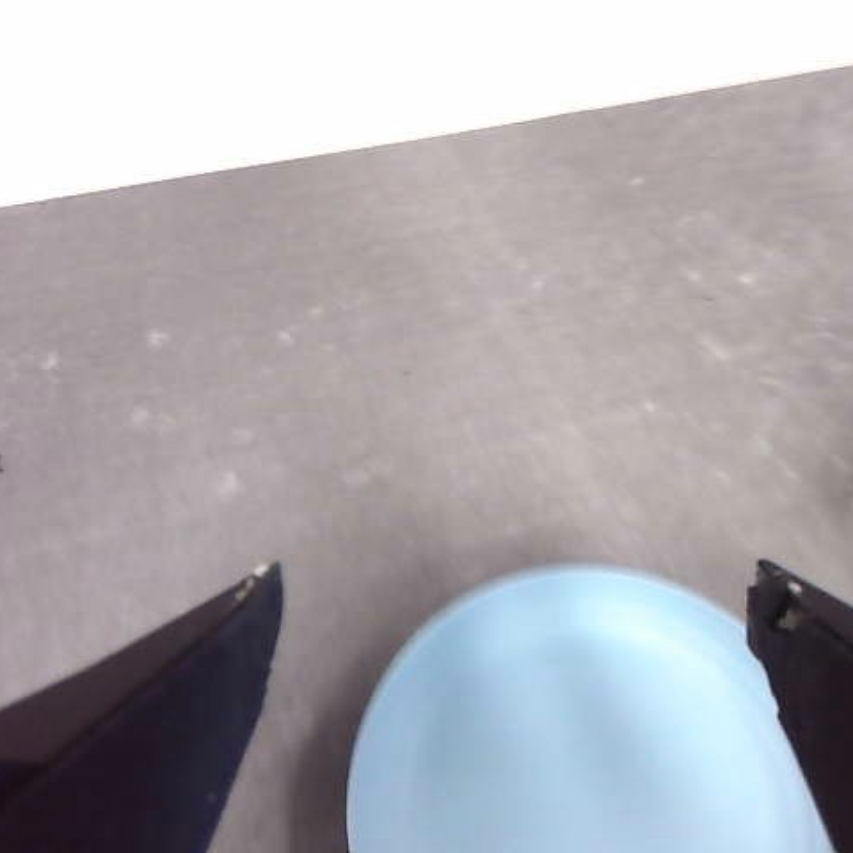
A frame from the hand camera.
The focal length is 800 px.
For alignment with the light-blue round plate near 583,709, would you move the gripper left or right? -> Right.
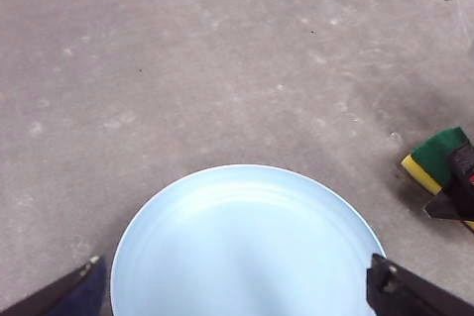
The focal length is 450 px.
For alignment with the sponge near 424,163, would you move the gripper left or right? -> Right.
